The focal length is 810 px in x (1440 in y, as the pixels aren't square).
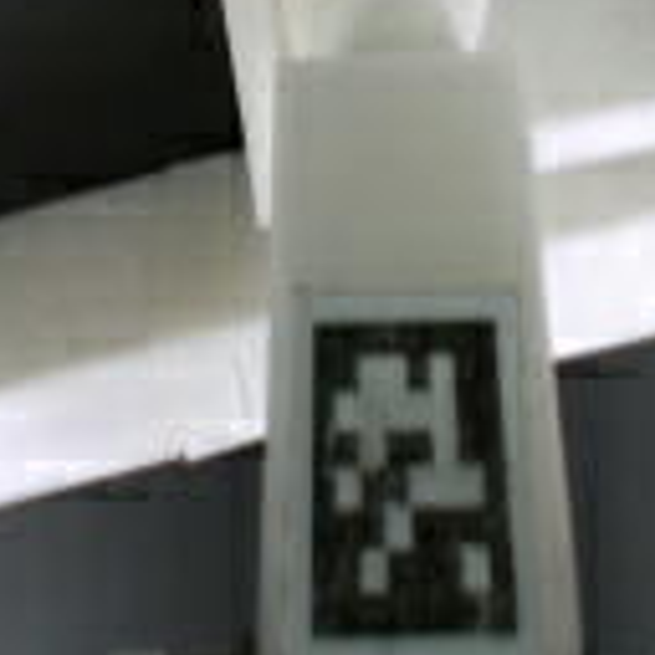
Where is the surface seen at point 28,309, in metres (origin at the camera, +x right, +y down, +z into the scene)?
(-0.063, -0.002, 0.173)

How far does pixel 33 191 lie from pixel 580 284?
0.12 meters

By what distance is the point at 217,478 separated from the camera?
0.23 meters

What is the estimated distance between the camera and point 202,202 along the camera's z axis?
0.17 metres

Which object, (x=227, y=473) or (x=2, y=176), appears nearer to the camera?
(x=2, y=176)

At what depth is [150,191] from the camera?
17.9 cm

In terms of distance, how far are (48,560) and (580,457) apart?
0.16 metres

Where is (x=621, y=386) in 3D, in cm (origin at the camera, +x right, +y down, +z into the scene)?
(7.9, 0.9, 21.4)

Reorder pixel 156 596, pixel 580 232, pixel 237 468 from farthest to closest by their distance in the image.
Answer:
1. pixel 156 596
2. pixel 237 468
3. pixel 580 232

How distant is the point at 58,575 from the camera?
24.9 centimetres

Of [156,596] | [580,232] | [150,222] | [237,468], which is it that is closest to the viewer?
[580,232]

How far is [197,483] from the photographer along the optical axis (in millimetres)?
231

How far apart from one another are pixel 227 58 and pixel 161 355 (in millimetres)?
37

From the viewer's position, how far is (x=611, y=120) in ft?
0.48

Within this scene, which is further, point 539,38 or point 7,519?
point 7,519

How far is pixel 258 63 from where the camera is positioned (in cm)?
12.0

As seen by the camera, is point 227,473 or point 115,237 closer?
point 115,237

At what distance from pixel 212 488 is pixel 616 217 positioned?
125mm

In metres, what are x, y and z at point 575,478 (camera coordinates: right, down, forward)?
(0.072, 0.025, 0.231)

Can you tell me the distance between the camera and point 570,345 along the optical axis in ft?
0.54

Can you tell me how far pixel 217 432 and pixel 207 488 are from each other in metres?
0.06

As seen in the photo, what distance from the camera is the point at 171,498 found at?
233mm

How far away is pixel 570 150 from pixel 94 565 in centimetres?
16.3
